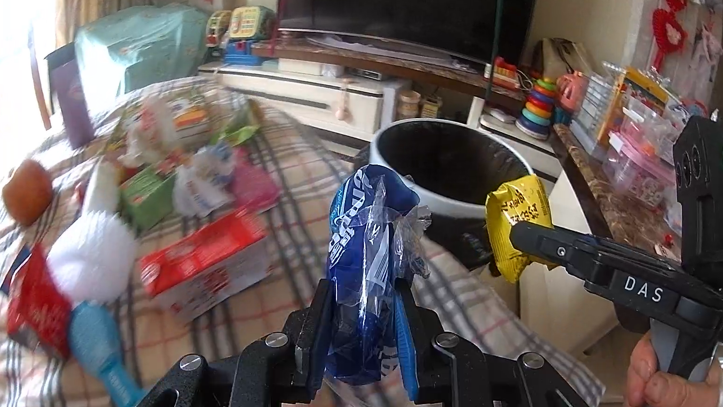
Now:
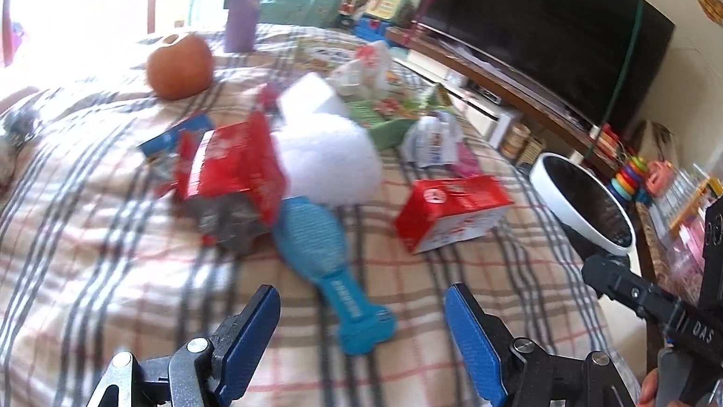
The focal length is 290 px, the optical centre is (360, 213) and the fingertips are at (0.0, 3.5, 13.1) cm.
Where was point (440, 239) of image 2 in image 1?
[203, 302]
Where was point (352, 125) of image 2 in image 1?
[103, 218]
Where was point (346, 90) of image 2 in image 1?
[136, 161]
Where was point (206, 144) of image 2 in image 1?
[12, 285]
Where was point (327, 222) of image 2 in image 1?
[96, 321]
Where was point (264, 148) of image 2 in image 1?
[38, 278]
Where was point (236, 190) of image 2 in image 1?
[21, 324]
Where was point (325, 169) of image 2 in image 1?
[88, 271]
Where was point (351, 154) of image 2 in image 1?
[102, 250]
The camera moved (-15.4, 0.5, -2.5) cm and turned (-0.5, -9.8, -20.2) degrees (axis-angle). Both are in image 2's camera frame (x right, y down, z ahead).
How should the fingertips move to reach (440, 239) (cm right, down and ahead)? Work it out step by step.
Match in image 1: (203, 302)
Lens distortion: too large to triangulate
Estimated depth ≈ 20.4 cm
Right of the camera ≈ 5.8 cm
Down from the camera ≈ 1.9 cm
Offset = (right, down, depth) − fingertips = (5.8, 1.9, 20.4) − (0.0, 3.5, 13.1) = (5.8, -1.6, 7.3) cm
Between the fingers? no
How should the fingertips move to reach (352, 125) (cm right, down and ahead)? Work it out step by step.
Match in image 1: (103, 218)
Lens distortion: too large to triangulate
Estimated depth ≈ 20.6 cm
Right of the camera ≈ -0.5 cm
Down from the camera ≈ -6.4 cm
Offset = (right, down, depth) − fingertips = (-0.5, -6.4, 20.6) − (0.0, 3.5, 13.1) = (-0.5, -9.9, 7.5) cm
Between the fingers? no
